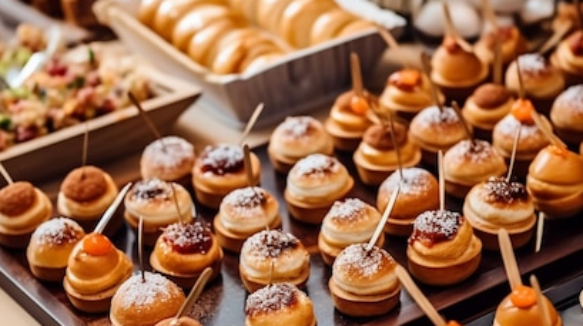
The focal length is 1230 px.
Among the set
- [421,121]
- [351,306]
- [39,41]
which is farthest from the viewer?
[39,41]

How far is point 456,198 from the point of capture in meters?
2.68

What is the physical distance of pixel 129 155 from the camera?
3022 mm

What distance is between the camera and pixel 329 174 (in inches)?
104

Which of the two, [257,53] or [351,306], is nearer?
[351,306]

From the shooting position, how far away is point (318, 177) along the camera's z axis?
262cm

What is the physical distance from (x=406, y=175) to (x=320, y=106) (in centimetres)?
68

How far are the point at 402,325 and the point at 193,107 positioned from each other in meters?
1.15

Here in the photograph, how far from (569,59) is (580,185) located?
0.67 m

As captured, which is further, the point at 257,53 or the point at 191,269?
the point at 257,53

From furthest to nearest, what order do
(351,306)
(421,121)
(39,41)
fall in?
(39,41) > (421,121) > (351,306)

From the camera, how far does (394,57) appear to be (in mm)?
3465

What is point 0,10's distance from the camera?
150 inches

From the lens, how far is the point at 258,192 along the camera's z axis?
2.57 m

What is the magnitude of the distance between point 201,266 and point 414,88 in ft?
2.74

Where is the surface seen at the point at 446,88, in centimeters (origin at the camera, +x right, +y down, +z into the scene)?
(39, -18, 305)

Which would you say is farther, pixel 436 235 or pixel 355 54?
pixel 355 54

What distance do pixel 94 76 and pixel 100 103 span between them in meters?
0.16

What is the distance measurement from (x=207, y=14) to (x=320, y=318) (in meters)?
1.28

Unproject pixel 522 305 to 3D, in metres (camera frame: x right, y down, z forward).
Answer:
(0.39, 0.24, 2.07)

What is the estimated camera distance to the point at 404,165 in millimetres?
2737

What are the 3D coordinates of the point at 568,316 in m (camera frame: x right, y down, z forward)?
(0.50, 0.28, 2.22)

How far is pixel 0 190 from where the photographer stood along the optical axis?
2.79 metres
